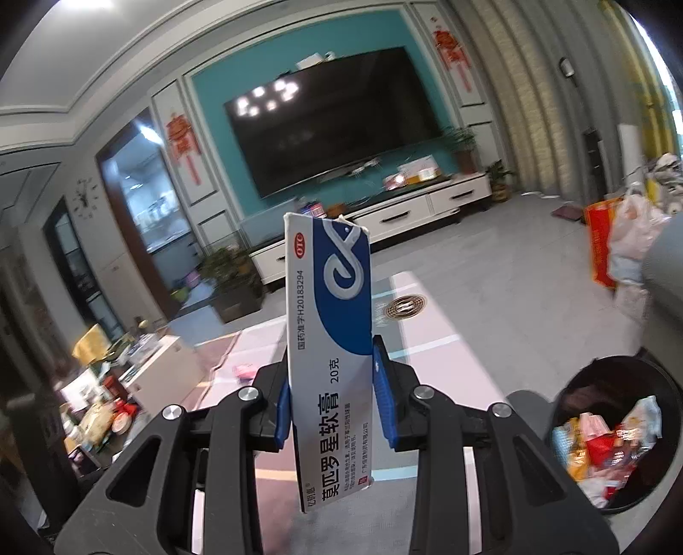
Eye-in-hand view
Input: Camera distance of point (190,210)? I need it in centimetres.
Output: It's roughly 211.6 centimetres from the lens.
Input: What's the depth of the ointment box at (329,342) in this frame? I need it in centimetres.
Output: 9.7 centimetres.
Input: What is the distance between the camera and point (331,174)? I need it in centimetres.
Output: Close to 207.7 centimetres.
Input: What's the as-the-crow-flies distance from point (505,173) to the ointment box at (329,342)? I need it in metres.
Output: Around 2.713 metres, point to point.
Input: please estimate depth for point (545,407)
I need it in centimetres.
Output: It's 32.9 centimetres away.
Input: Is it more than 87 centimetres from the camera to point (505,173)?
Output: yes
